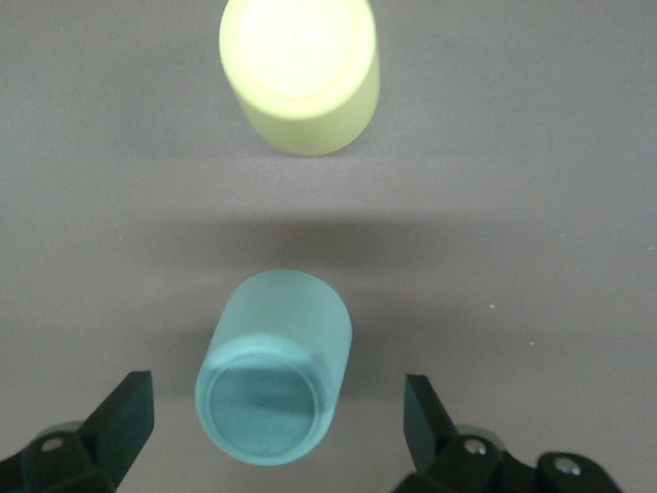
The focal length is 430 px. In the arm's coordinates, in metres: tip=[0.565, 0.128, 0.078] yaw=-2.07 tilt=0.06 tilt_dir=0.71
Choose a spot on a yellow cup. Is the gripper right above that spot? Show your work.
Yellow cup: at (300, 59)
Where the gripper would land: (283, 385)
Offset right in the picture ≈ 0.009 m
Offset up in the picture ≈ 0.121 m
Picture right, in the arm's axes = (cos(yaw), sin(yaw)) = (cos(-2.07), sin(-2.07)) = (-0.479, -0.878)
Picture up, in the arm's axes = (-sin(yaw), cos(yaw)) = (0.878, -0.479)
Move = offset right × picture right + offset up × picture up = 0.009 × (-0.479, -0.878) + 0.121 × (0.878, -0.479) = (0.102, -0.066) m
New position = tip + move = (0.565, 0.128) + (0.102, -0.066) = (0.667, 0.062) m
Length of the move = √(0.102² + (-0.066)²) = 0.121 m
Lined up (within 0.02 m)? 0.121 ≥ 0.02, so no
